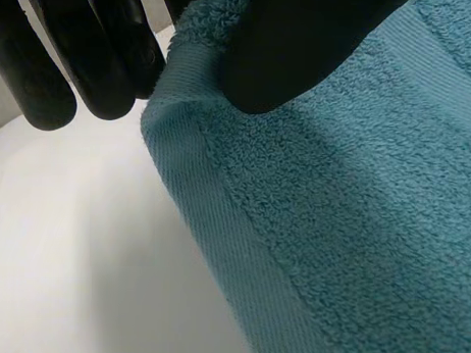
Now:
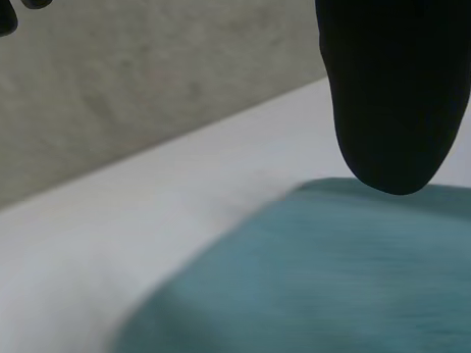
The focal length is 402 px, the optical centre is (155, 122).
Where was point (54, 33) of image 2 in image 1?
out of view
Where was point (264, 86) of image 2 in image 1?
out of view
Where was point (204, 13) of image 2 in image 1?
out of view
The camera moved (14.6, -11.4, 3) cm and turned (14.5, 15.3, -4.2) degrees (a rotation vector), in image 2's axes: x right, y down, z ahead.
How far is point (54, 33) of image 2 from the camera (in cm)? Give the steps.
Match in image 1: out of view, so can't triangulate
Depth by eye ≈ 61.0 cm
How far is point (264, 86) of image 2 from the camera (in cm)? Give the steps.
Match in image 1: out of view, so can't triangulate
Depth by eye ≈ 79.3 cm
